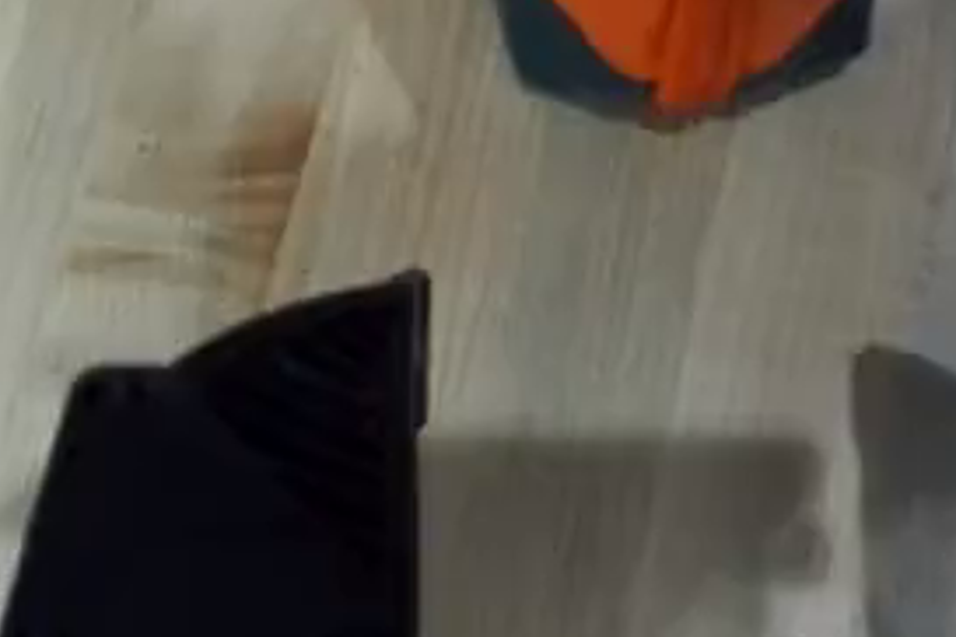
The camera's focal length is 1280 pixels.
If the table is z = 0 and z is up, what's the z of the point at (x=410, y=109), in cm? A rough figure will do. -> 0 cm
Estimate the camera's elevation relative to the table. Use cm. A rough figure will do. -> 28 cm
